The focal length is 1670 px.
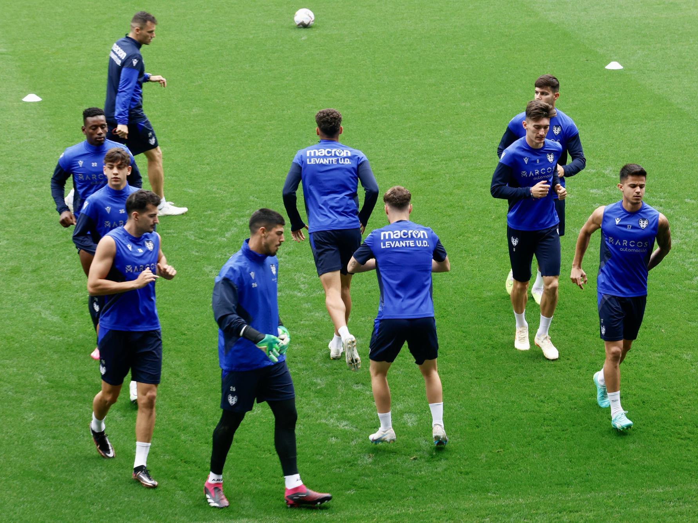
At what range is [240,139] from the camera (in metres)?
26.3

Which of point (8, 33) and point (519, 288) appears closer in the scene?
point (519, 288)

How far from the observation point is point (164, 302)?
17944mm

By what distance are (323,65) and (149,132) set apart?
1133cm

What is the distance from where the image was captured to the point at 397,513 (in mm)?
11608

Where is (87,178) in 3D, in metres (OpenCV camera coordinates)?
(-2.43, -0.77, 15.45)

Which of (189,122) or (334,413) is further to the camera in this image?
(189,122)

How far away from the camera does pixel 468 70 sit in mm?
31243

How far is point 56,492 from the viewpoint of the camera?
39.3ft

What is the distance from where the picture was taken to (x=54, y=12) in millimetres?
37427

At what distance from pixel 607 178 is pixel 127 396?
1034cm

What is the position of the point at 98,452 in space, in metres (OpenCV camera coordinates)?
(-1.97, 1.50, 13.08)

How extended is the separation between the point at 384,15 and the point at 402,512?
85.8 ft

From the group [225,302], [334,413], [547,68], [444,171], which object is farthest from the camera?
[547,68]

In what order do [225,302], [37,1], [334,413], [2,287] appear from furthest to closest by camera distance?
[37,1], [2,287], [334,413], [225,302]

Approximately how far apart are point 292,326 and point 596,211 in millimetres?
4585

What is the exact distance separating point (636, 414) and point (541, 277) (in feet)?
13.4

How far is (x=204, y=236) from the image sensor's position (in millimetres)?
20897

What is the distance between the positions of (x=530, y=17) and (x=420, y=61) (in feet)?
15.4

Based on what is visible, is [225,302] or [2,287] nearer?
[225,302]

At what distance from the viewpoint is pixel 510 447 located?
13.2 metres

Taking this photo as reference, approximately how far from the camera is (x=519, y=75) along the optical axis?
30.5 meters

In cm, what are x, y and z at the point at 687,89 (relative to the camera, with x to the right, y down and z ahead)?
(590, -300, 2909)
